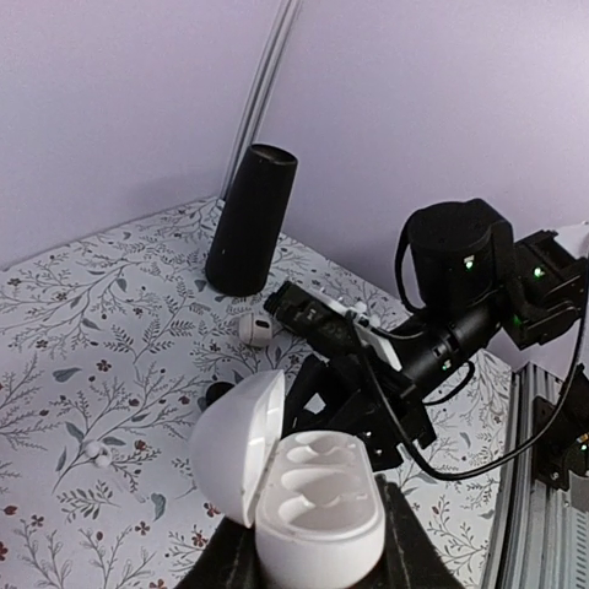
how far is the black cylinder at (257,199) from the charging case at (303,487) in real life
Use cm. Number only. 49.4
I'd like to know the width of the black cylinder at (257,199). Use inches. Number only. 3.3
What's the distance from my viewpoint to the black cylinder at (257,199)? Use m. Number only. 0.537
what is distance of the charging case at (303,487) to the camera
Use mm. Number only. 74
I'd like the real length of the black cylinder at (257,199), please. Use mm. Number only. 222
